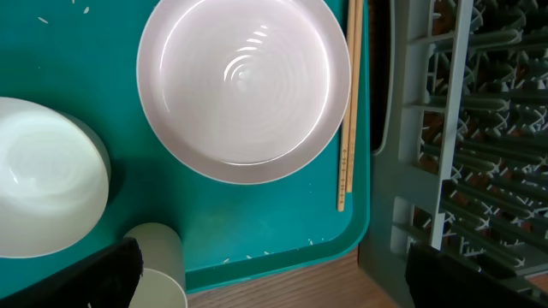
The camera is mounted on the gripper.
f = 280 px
Is the pale plate near (244, 62) more than 100mm from the gripper's fingertips in a straight line? Reply YES or NO.
YES
Moving forward 80mm, would the gripper's fingertips stop short of the teal tray near (69, 56)? Reply YES or NO.
YES
To get to the pale plate near (244, 62), must the teal tray near (69, 56) move right or left in the picture?
Right
